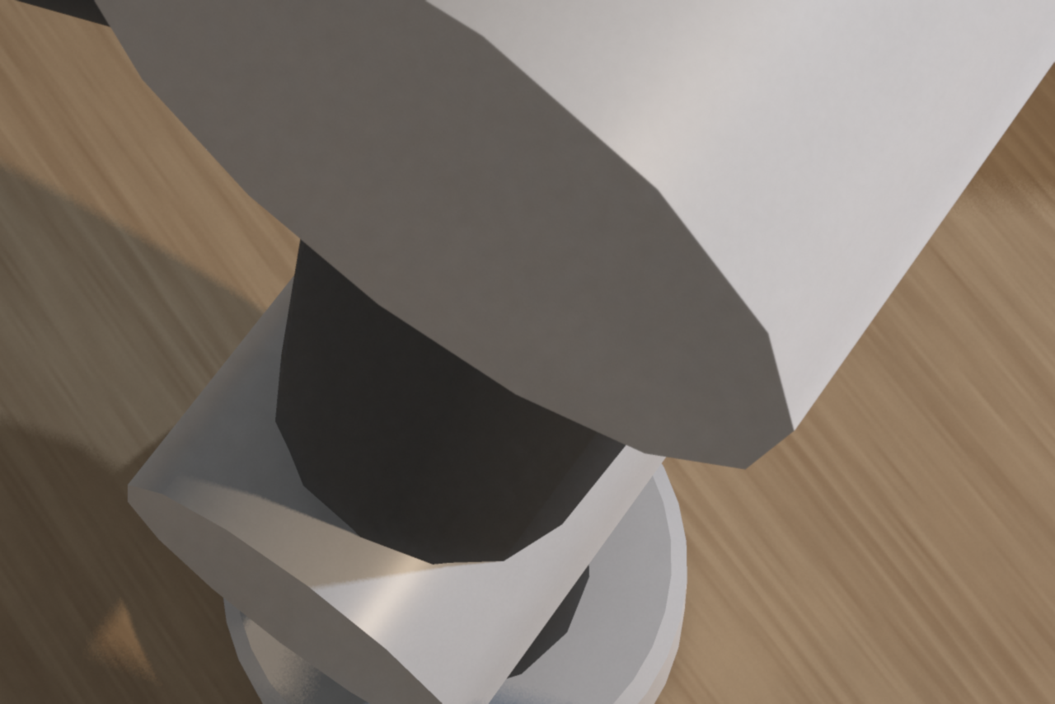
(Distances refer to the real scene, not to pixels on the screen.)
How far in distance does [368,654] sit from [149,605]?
16.6cm

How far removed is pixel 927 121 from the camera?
0.777 feet

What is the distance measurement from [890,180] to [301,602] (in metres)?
0.295

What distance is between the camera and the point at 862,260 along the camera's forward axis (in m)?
0.239

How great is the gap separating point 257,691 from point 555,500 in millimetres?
190

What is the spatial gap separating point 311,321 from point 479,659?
0.406 feet

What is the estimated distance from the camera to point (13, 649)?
0.662 metres

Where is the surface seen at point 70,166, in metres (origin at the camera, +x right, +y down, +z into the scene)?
(-0.129, -0.052, 0.713)

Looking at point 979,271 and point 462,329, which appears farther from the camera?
point 979,271

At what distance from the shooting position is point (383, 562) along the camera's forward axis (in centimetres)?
49.7

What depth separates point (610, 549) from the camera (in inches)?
24.80

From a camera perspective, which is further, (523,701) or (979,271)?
(979,271)

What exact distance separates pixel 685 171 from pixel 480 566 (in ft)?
0.969

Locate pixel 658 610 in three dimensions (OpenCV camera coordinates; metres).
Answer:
(0.032, 0.064, 0.624)

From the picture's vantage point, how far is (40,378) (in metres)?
0.690

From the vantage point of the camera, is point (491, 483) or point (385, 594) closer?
point (491, 483)

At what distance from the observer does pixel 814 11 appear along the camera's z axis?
8.81 inches

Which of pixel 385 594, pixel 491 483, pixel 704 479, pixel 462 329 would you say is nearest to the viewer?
pixel 462 329

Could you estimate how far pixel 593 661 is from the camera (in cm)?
62.0

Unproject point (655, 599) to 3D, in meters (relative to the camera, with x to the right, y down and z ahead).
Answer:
(0.032, 0.061, 0.625)

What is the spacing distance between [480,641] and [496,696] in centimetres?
11.0

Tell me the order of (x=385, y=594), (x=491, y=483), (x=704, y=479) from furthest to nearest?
1. (x=704, y=479)
2. (x=385, y=594)
3. (x=491, y=483)

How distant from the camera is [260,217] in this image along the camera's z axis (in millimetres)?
706
